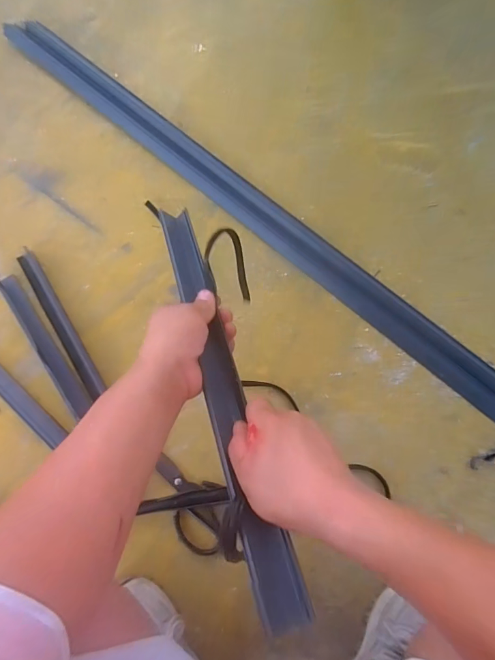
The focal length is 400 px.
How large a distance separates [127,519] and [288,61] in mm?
871

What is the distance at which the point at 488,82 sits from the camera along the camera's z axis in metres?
0.87

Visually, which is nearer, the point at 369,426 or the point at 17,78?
the point at 369,426

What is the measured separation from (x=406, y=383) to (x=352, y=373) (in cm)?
9.4

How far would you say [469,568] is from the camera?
251mm

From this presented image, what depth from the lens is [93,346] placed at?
28.46 inches

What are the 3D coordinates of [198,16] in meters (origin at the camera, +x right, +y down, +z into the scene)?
(-0.101, -0.653, 0.837)

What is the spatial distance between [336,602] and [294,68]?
973 millimetres

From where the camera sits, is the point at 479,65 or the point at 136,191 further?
the point at 479,65

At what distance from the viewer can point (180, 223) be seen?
0.52 m

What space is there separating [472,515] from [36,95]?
1121 millimetres

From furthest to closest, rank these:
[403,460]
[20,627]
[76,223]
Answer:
[76,223] → [403,460] → [20,627]

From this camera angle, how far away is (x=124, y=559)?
0.62m

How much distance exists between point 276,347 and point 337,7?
753mm

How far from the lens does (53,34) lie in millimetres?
815

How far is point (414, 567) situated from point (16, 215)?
0.84 metres

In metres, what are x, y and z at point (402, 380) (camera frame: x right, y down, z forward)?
(0.269, 0.088, 0.699)

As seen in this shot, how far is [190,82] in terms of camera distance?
2.680 feet

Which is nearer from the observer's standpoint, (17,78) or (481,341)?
(481,341)

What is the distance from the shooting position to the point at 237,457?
1.052ft

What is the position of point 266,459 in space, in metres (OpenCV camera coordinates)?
(0.014, 0.095, 0.297)

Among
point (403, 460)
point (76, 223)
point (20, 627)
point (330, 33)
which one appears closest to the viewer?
point (20, 627)

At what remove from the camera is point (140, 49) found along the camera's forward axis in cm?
83.6
